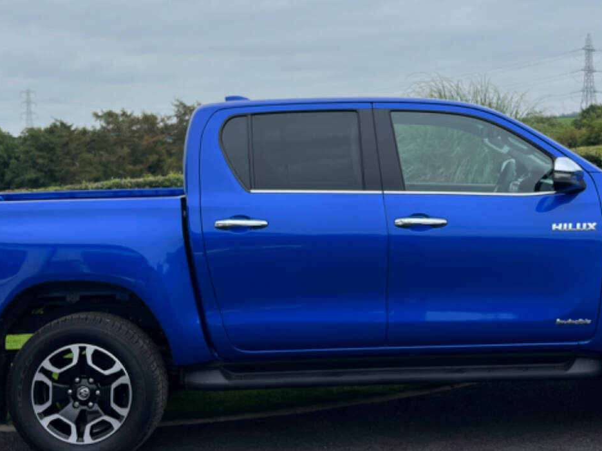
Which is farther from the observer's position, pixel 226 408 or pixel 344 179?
pixel 226 408

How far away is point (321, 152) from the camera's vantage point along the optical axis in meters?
5.42

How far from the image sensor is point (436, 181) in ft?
17.7

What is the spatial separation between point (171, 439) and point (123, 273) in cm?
121

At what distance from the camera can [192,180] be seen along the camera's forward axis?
5358mm

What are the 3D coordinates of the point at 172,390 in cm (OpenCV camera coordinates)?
(-91, 117, 694)

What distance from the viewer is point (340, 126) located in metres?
5.47

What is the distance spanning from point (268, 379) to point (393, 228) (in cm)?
109

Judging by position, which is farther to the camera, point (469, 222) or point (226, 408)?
point (226, 408)

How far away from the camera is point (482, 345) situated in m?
5.29

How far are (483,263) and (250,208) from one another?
4.31 feet

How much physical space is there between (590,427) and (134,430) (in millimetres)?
2633

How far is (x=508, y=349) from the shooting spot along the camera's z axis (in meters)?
5.31

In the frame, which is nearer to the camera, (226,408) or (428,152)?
(428,152)

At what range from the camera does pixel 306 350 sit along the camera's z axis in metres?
5.34

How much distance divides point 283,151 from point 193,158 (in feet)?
1.66

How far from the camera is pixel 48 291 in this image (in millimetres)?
5508

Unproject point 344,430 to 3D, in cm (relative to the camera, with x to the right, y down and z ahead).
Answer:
(27, 125, 585)

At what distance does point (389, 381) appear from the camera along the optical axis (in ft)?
17.4

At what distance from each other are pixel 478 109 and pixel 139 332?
2.31 metres

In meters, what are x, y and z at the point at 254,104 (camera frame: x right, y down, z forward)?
(-0.27, -0.71, 5.58)
